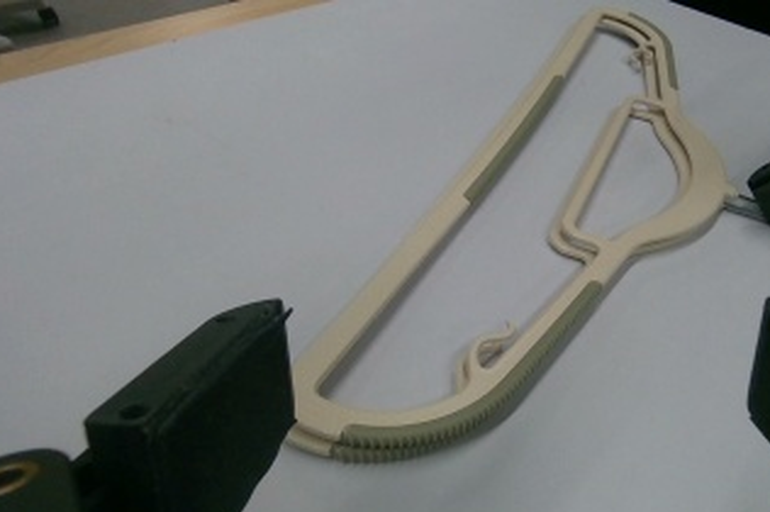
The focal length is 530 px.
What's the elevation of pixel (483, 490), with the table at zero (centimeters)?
Its height is 0.0 centimeters.
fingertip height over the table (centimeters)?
I'd estimate 7.8 centimeters.
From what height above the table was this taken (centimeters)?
The camera is at 16.6 centimeters.
